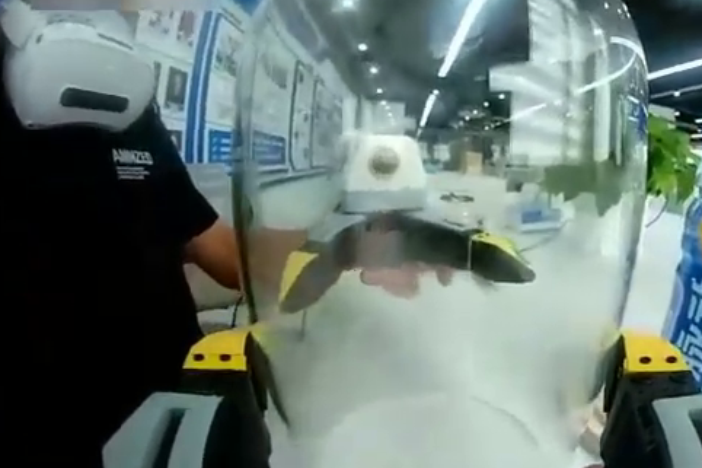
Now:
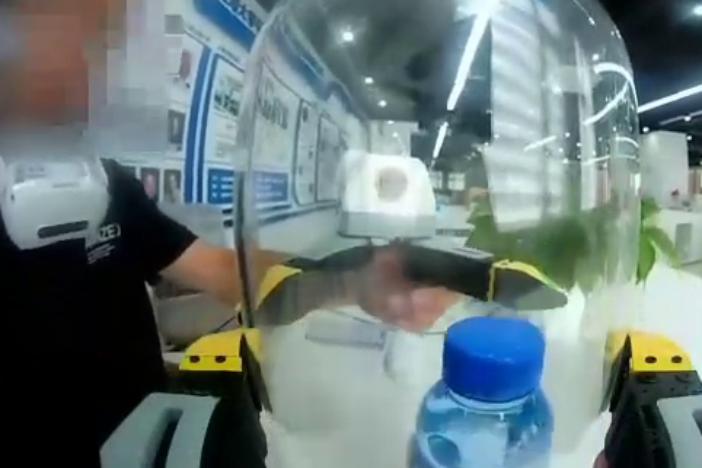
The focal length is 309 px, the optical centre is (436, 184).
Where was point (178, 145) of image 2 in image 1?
[180, 104]
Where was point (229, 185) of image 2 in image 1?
[227, 148]
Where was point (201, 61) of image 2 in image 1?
[204, 21]
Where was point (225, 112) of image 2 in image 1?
[224, 73]
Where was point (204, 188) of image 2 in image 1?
[205, 150]
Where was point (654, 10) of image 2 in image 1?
out of view
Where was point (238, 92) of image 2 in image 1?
[238, 53]
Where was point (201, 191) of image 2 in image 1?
[202, 152]
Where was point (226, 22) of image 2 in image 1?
out of view
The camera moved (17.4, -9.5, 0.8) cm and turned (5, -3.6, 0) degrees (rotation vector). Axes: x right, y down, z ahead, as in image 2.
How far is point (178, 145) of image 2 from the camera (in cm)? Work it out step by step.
Match in image 1: (180, 104)
Lens distortion: too large to triangulate
Depth by eye: about 130.7 cm
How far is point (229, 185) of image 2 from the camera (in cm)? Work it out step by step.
Match in image 1: (227, 148)
Lens distortion: too large to triangulate
Depth by eye: about 188.6 cm
